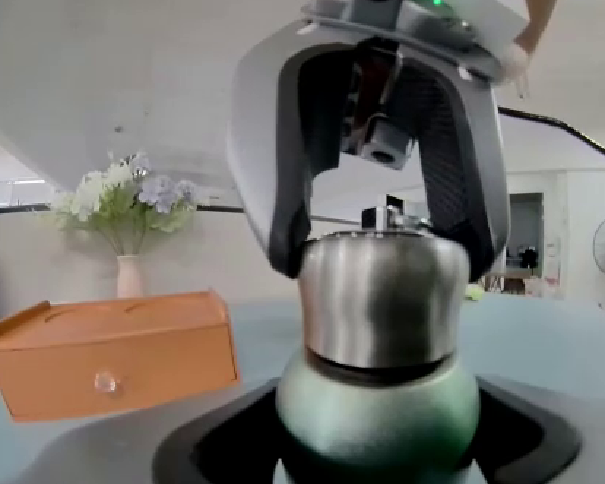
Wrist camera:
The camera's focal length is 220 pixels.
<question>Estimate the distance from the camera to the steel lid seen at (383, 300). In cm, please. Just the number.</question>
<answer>5.7</answer>
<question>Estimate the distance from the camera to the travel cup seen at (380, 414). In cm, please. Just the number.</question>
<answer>5.0</answer>
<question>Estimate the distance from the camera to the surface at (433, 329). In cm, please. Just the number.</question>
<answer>5.6</answer>
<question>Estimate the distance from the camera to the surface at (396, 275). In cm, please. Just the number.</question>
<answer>5.5</answer>
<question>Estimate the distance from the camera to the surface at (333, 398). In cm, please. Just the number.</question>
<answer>6.1</answer>
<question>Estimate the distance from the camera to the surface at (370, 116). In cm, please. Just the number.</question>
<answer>12.9</answer>
